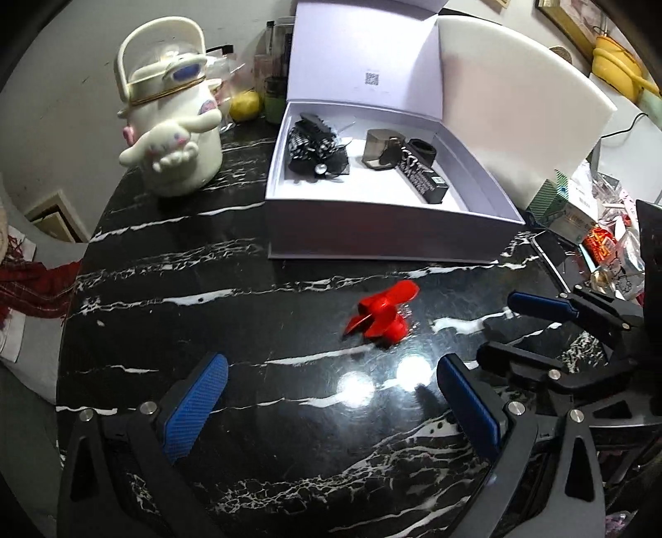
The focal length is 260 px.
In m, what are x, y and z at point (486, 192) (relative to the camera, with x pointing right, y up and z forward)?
(0.170, 0.095, 0.226)

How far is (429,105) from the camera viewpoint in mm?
282

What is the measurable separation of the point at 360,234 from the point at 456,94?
286 mm

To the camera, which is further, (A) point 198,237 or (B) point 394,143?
(B) point 394,143

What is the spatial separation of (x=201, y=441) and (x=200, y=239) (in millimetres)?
163

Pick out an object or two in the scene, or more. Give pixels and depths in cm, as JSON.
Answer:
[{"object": "white character kettle", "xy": [173, 124], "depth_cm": 15.2}, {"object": "open lavender box", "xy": [372, 232], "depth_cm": 18.1}, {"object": "black marble table", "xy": [207, 290], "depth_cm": 17.6}]

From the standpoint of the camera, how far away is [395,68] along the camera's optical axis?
0.838ft

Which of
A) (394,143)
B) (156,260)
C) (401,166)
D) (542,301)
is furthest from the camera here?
(401,166)

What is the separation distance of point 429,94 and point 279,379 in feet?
1.294

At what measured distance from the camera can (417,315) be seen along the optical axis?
182 millimetres

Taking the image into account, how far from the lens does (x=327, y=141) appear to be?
8.96 inches

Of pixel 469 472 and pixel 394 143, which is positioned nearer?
pixel 469 472

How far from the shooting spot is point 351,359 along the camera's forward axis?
0.159 m

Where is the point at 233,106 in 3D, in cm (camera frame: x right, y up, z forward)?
(-15.5, 27.9, 31.6)

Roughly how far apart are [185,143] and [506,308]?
0.322 meters

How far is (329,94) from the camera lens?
26.9 cm

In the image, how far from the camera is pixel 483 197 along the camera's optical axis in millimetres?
231

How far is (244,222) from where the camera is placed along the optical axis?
21.7 cm
